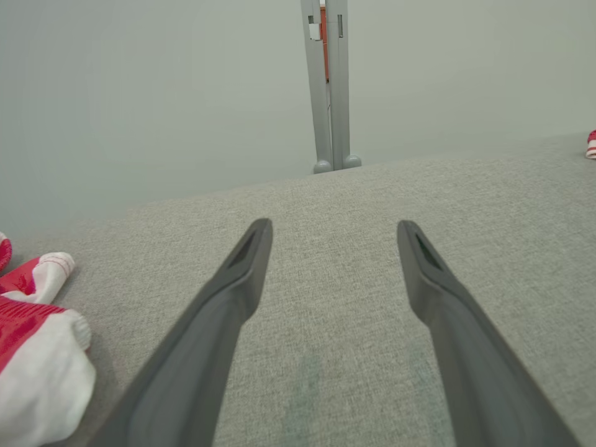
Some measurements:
Q: If I'm looking through this camera, how far away is the grey post at pixel x=339, y=88 (cm)?
A: 55.9 cm
